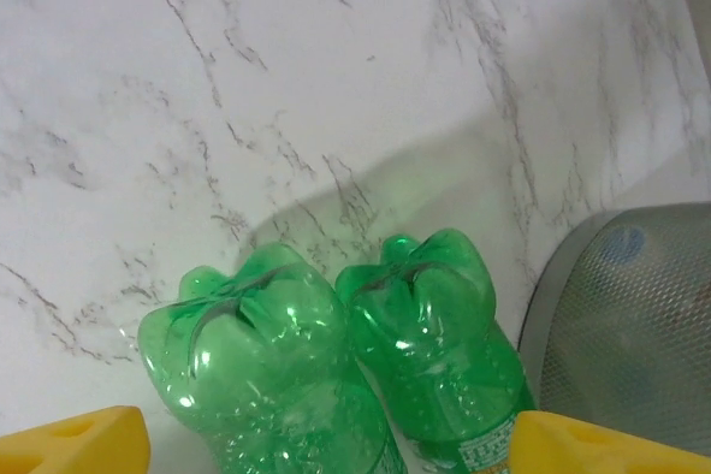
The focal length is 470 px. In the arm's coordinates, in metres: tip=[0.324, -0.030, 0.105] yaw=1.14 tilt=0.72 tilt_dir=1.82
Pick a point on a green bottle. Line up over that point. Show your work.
Green bottle: pixel (249, 361)
Where the gripper would land: (254, 388)
Gap right in the image ≈ 0.000 m
Gap up in the image ≈ 0.008 m
Image right, in the arm's axes = (cos(yaw), sin(yaw)) = (cos(1.14), sin(1.14)) = (0.418, 0.909)
Image up, in the arm's axes = (-sin(yaw), cos(yaw)) = (-0.909, 0.418)
Move = gap right · image right + gap up · image up = 0.000 · (0.418, 0.909) + 0.008 · (-0.909, 0.418) = (-0.007, 0.003) m
Target = tip + move = (0.324, -0.030) + (-0.007, 0.003) = (0.317, -0.027) m
Distance to move = √((-0.007)² + 0.003²) = 0.008 m
Already lined up (within 0.02 m)? 0.008 < 0.02, so yes
